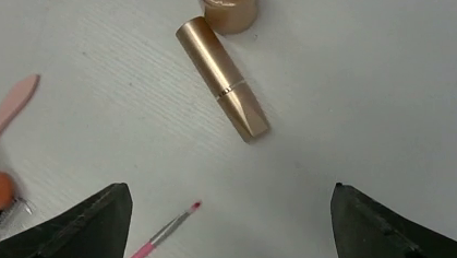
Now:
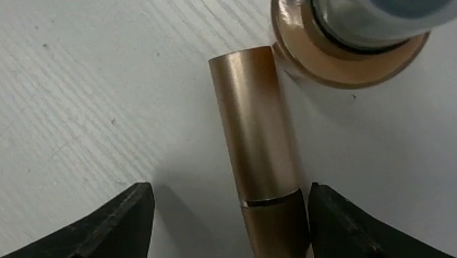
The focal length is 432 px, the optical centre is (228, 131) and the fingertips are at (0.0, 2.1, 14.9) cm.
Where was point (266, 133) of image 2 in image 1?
[216, 60]
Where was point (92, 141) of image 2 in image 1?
[121, 99]
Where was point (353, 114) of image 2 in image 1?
[259, 44]
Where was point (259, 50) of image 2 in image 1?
[198, 19]
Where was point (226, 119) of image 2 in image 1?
[195, 61]
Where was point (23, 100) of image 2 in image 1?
[77, 86]
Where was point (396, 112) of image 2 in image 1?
[280, 37]
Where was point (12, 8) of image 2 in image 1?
[61, 37]
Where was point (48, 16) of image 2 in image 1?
[82, 37]
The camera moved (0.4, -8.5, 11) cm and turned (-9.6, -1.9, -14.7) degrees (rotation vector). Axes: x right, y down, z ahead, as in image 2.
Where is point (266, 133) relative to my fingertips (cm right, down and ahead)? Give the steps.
Same point in image 1: (216, 60)
Lens distortion: small
Corrected for the turn = (216, 60) rotated by (9.6, 1.9, 14.7) degrees = (259, -15)
Shift in y = -15 - 133 = -148 px
Pixels from centre = -15 - 131 = -146 px
Depth = (focal length × move down - pixels from centre × move ahead) / shift = (432 × (-8.5) - (-146) × 11) / (-148) = (-3672 - (-1606)) / (-148) = -2066 / (-148) = 14.0 cm
Right of the camera = (x - centre x) × depth / focal length = (266 - 228) × 14.0 / 432 = 1.2 cm
Down from the camera = (y - centre y) × depth / focal length = (133 - 131) × 14.0 / 432 = 0.1 cm
Offset = (right, down, depth) - fingertips = (1.2, 0.1, 14.0) - (0.0, 2.1, 14.9) = (1.2, -2.0, -0.9) cm
If I closed now, would that point be between the fingertips? no
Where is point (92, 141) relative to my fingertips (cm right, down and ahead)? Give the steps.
Same point in image 1: (121, 99)
Lens distortion: small
Corrected for the turn = (121, 99) rotated by (9.6, 1.9, 14.7) degrees = (154, 1)
Shift in y = 1 - 141 = -140 px
Pixels from centre = 1 - 131 = -130 px
Depth = (focal length × move down - pixels from centre × move ahead) / shift = (432 × (-8.5) - (-130) × 11) / (-140) = (-3672 - (-1430)) / (-140) = -2242 / (-140) = 16.0 cm
Right of the camera = (x - centre x) × depth / focal length = (92 - 228) × 16.0 / 432 = -5.0 cm
Down from the camera = (y - centre y) × depth / focal length = (141 - 131) × 16.0 / 432 = 0.4 cm
Offset = (right, down, depth) - fingertips = (-5.0, 0.4, 16.0) - (0.0, 2.1, 14.9) = (-5.0, -1.7, 1.1) cm
If I closed now, would that point be between the fingertips? no
